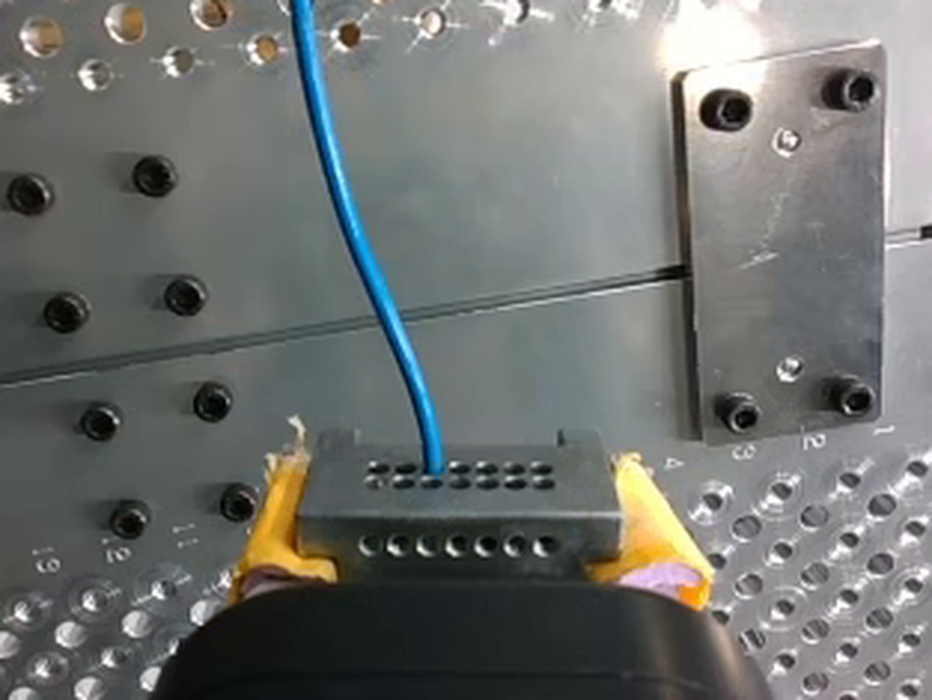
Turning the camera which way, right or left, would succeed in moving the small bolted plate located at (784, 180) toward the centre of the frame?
right
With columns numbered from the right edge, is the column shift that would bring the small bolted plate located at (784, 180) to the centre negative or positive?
positive
